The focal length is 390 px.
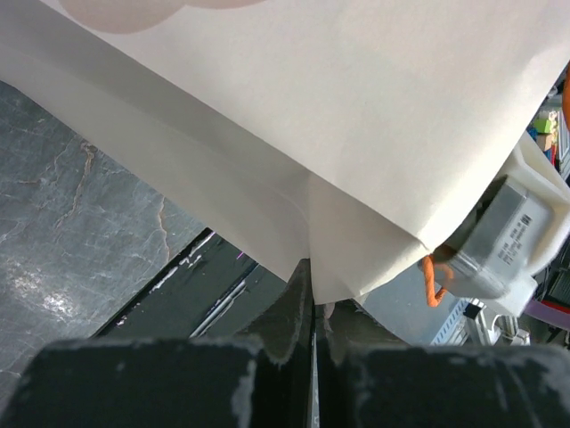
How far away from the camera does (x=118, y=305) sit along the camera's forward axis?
320 mm

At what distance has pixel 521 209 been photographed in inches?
5.22

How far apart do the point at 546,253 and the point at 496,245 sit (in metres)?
0.020

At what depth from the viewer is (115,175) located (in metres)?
0.296

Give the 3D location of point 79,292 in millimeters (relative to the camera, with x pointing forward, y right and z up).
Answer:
(300, -152, -58)

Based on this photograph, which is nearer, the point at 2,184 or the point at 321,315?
the point at 321,315

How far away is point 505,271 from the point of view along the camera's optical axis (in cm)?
13.3

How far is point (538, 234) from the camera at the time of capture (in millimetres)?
134

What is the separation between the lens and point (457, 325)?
71.0cm

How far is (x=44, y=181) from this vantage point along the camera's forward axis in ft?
0.890

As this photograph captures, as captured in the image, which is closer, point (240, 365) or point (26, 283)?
point (240, 365)

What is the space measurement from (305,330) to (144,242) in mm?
268

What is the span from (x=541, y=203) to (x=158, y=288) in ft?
0.964

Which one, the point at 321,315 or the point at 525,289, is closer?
the point at 321,315

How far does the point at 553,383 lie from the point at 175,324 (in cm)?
35.2

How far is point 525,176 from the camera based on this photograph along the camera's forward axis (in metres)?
0.130

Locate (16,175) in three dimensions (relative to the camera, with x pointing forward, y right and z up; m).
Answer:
(0.261, -0.171, 0.025)
